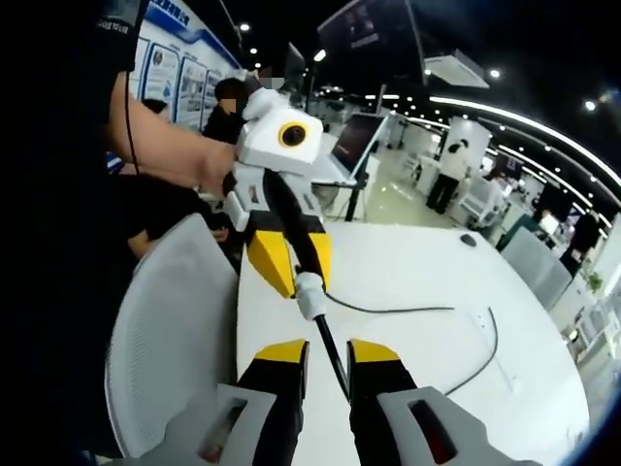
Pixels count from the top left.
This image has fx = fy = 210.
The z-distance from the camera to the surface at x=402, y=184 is 4.21 m.
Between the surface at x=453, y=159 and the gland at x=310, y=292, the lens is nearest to the gland at x=310, y=292.
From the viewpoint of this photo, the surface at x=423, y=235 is 0.77 m away.
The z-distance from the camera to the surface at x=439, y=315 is 0.43 m.
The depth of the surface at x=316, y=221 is 0.18 m.
